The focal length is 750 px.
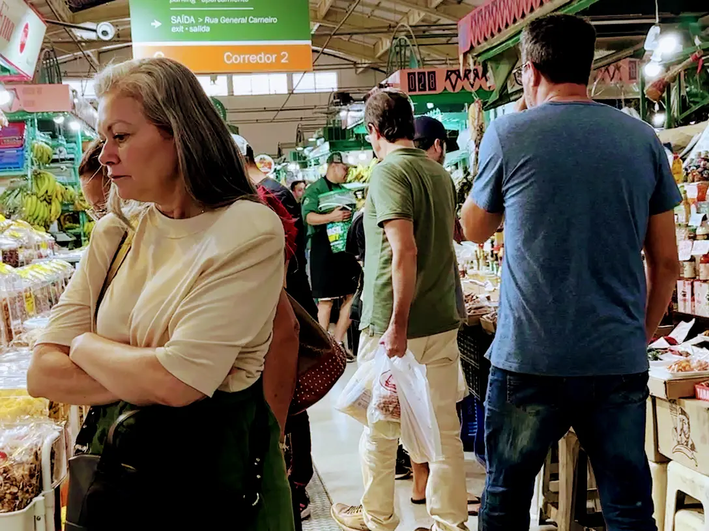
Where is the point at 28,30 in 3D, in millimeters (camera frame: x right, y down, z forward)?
(-2217, -1594, 5074)

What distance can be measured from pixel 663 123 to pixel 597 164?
14.4 feet

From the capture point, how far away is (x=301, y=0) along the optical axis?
265 inches

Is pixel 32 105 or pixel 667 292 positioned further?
pixel 32 105

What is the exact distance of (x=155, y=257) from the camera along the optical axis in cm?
140

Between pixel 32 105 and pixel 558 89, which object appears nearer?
pixel 558 89

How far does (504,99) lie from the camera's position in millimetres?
5297

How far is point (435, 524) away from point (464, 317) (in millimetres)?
872

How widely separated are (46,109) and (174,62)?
22.5ft

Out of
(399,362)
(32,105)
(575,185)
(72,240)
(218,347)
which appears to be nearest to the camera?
(218,347)

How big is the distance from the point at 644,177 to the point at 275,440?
1156mm

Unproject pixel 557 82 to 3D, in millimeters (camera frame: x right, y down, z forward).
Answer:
(537, -485, 1976)

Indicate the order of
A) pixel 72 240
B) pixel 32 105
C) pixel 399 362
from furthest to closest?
pixel 72 240, pixel 32 105, pixel 399 362

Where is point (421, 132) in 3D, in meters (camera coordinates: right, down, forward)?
(0.31, -0.62, 3.47)

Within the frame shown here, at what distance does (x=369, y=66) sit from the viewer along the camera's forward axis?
21.2 metres

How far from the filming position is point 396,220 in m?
2.85

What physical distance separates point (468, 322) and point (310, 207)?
2.77 metres

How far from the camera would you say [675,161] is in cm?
331

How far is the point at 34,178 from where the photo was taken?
320 inches

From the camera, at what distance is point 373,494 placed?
3080 mm

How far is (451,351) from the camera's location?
302cm

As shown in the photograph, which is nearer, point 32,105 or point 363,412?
point 363,412

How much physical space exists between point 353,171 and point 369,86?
12764 mm
